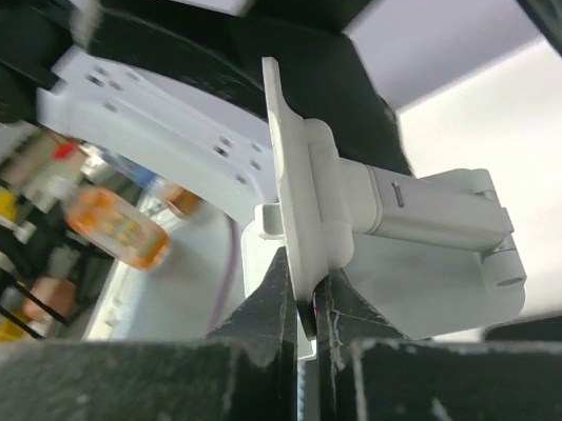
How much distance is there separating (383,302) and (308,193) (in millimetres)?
62

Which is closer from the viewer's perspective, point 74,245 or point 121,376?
point 121,376

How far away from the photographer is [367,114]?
16.9cm

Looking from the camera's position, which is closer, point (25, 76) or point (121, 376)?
point (121, 376)

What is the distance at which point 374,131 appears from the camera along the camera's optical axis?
0.166 m

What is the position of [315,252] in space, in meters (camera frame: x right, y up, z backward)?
(0.009, -0.010, -0.109)

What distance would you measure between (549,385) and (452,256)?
134 millimetres

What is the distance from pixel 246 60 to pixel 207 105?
23.3 centimetres

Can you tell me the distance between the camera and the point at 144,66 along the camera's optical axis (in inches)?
5.80

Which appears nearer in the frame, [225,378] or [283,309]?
[225,378]

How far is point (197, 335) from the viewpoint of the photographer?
0.604 meters

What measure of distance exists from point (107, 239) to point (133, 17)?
2.128 ft

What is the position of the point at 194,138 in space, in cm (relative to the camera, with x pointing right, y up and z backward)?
(-6.5, 5.5, -35.4)

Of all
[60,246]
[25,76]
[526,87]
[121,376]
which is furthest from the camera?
[60,246]

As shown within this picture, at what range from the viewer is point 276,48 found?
157mm

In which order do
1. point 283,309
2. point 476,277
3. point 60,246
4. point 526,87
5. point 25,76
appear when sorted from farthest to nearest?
point 60,246, point 526,87, point 25,76, point 476,277, point 283,309

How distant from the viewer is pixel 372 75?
0.654 meters

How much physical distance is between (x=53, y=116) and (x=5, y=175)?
449.4 cm

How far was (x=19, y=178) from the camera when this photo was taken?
4.219 metres

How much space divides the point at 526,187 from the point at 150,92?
34.3 centimetres

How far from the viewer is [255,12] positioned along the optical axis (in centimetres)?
16.1

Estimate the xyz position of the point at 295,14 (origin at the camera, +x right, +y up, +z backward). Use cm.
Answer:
(0.6, 7.2, -16.7)

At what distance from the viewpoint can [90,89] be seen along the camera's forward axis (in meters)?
0.332
